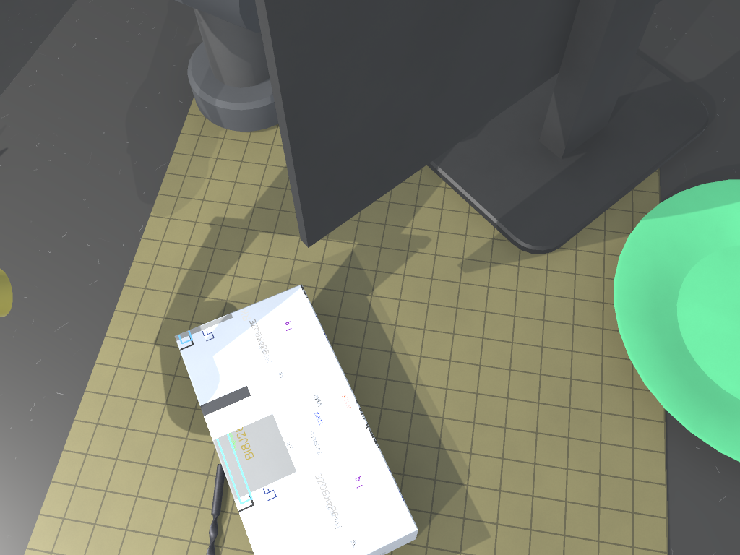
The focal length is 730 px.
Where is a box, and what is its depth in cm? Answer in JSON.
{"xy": [293, 433], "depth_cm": 46.1}
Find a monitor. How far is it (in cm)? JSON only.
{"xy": [450, 80], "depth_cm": 44.2}
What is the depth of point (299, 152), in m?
0.389
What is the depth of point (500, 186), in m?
0.582
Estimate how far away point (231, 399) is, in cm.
47.2
